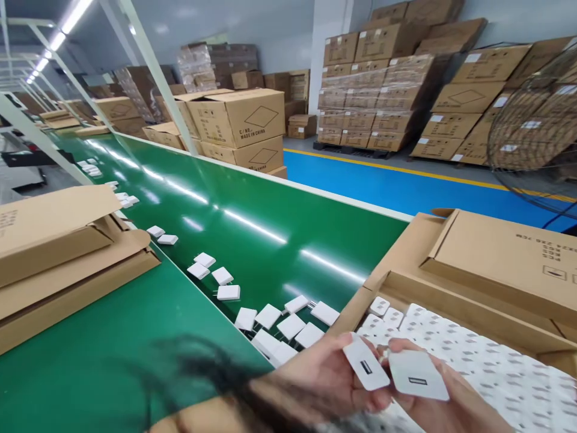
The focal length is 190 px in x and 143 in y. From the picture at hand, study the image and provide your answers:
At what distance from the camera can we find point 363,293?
437 mm

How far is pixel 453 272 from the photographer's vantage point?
0.426 meters

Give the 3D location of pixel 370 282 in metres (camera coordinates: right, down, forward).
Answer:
(0.183, 0.199, 0.459)

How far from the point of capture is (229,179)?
4.119ft

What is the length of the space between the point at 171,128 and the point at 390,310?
6.414 feet

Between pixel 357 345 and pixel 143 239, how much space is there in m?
0.462

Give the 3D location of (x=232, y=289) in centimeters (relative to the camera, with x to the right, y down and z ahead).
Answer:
(-13.3, 22.8, 43.9)

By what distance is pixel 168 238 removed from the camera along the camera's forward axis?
588 millimetres

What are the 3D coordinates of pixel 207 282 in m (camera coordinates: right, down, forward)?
(-0.213, 0.229, 0.477)

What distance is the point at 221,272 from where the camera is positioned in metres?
0.473

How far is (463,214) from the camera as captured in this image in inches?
21.73

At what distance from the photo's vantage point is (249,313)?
393 mm

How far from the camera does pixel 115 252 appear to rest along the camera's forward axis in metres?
0.360

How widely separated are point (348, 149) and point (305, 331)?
9.001ft

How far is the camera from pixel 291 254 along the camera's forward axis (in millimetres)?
1638

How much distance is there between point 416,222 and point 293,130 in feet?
10.332
